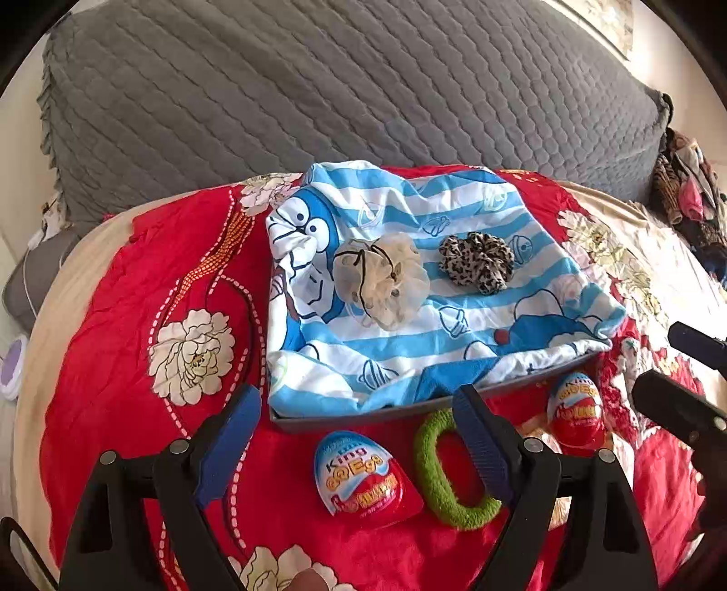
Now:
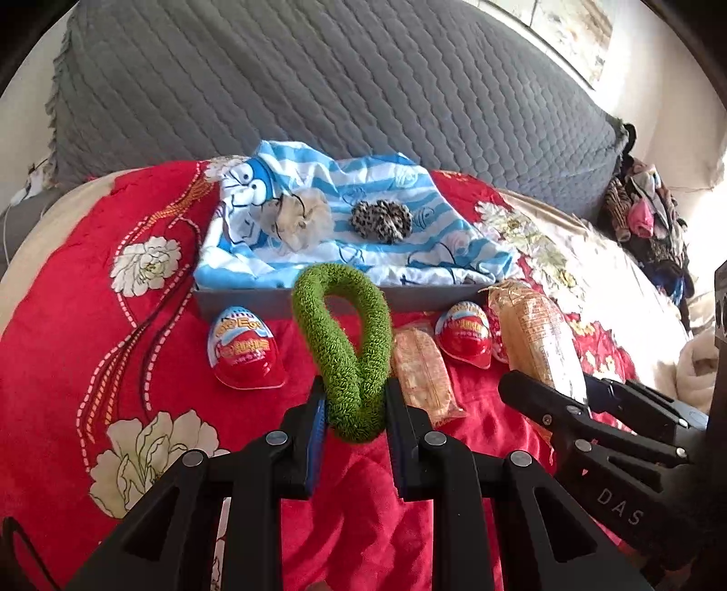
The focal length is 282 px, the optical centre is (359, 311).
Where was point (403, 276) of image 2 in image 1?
[530, 365]
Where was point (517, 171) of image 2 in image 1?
[577, 159]
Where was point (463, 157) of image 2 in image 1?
[524, 149]
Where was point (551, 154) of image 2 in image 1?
[606, 138]
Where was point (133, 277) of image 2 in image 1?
[178, 375]
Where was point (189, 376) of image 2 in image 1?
[285, 510]
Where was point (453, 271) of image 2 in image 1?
[576, 345]
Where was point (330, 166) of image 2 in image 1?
[403, 190]
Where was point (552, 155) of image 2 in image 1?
[606, 139]
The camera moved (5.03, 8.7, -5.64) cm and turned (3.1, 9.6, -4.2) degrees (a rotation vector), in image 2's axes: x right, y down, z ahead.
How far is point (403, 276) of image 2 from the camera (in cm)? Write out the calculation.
Same point in image 1: (530, 365)
Lens distortion: too large to triangulate
Depth by eye ≈ 24.4 cm
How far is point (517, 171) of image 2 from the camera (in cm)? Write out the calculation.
Same point in image 1: (577, 159)
Lens distortion: too large to triangulate
Depth by eye ≈ 71.8 cm
